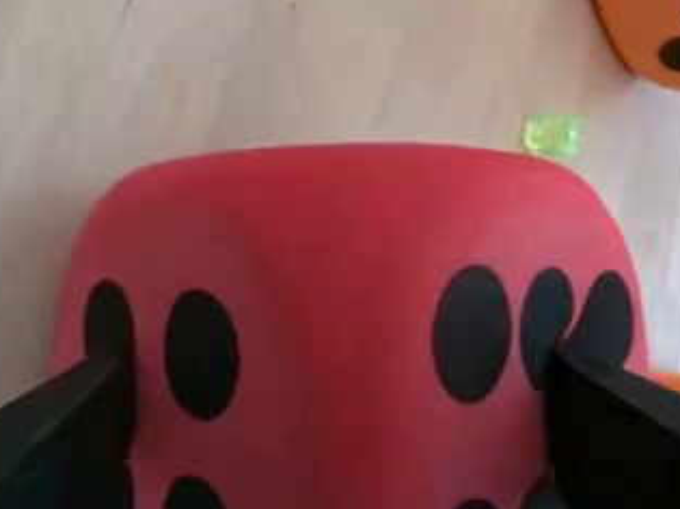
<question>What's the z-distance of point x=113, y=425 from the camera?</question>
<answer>92 millimeters</answer>
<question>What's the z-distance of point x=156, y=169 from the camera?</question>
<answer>105 millimeters</answer>
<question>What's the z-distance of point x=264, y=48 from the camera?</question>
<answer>139 millimeters</answer>
